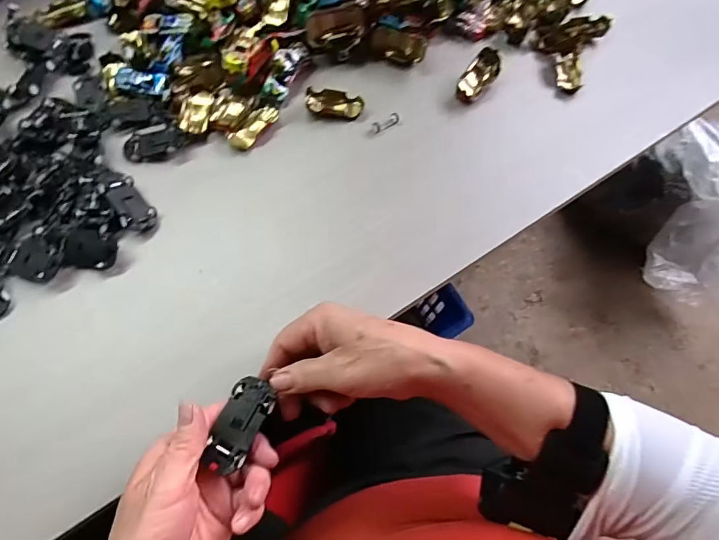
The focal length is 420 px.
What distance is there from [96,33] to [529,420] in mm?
601

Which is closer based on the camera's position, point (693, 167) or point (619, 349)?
point (693, 167)

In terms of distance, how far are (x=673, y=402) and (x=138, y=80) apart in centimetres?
135.5

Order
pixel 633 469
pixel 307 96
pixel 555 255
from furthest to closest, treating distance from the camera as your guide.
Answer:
pixel 555 255 > pixel 307 96 > pixel 633 469

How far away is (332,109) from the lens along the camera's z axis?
0.457 m

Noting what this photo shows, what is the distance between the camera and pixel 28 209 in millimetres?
359

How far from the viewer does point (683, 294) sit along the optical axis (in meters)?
1.195

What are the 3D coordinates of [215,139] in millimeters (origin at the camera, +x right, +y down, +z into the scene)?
(-154, -139, 436)

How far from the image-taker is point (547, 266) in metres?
1.282

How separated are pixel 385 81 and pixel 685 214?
3.226ft

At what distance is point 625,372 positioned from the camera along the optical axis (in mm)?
1162

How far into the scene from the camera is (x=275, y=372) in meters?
0.298

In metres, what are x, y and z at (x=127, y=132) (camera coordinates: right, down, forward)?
(-0.244, -0.145, 0.423)

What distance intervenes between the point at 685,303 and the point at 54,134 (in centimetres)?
143.2

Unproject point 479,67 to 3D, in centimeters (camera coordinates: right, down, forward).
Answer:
(13.7, -23.4, 49.8)

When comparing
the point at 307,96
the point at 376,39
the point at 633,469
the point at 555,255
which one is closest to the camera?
the point at 633,469

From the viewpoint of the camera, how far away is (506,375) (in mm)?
277

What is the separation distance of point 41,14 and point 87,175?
0.269m

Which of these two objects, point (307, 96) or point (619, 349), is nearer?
point (307, 96)

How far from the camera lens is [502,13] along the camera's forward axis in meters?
0.553

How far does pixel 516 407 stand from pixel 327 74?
16.30 inches

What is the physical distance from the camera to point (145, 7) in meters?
0.477

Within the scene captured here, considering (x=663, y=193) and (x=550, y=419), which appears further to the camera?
(x=663, y=193)
